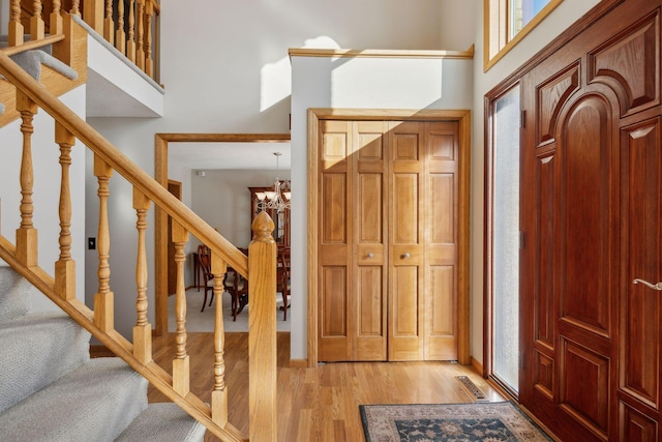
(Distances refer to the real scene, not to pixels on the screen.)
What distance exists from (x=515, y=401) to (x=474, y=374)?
1.63 ft

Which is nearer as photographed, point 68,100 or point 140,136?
point 68,100

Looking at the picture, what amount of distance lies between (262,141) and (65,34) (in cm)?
179

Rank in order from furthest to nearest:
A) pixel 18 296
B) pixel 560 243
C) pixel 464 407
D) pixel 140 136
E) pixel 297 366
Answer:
pixel 140 136, pixel 297 366, pixel 464 407, pixel 560 243, pixel 18 296

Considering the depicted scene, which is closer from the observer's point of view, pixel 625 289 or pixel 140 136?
pixel 625 289

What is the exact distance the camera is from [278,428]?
7.22 feet

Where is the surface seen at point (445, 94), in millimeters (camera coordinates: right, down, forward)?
(926, -1023, 3154)

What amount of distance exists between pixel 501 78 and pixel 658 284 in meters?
1.73

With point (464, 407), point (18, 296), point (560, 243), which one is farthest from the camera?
point (464, 407)

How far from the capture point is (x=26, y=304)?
5.33 ft

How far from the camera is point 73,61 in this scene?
2385 mm

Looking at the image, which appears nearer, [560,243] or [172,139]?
[560,243]

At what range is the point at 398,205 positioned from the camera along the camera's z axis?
3166 mm

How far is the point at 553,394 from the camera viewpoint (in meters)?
2.07

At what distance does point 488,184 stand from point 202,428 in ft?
7.81

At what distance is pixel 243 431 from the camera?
2131mm

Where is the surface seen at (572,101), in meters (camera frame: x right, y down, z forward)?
(1.20, -0.59, 1.93)

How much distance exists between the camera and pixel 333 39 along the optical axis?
3.88 metres

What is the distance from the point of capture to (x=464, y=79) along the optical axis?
3.16 metres

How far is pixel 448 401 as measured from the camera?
8.27ft

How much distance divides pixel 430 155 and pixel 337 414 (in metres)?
2.04

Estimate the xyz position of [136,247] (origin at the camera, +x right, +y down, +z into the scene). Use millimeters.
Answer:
(-1883, 260, 3760)

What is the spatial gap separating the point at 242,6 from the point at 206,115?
114cm
